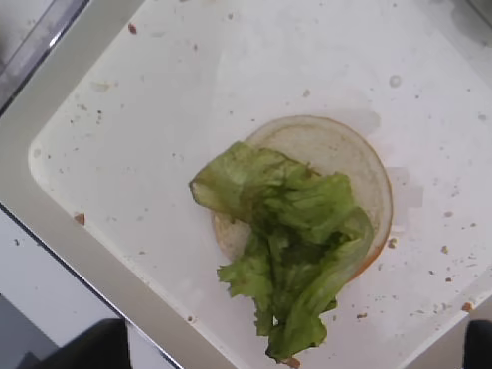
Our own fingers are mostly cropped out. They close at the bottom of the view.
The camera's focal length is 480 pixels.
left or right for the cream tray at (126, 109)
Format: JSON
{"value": "left"}

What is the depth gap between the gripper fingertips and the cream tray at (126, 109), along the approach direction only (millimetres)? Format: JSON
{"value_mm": 162}

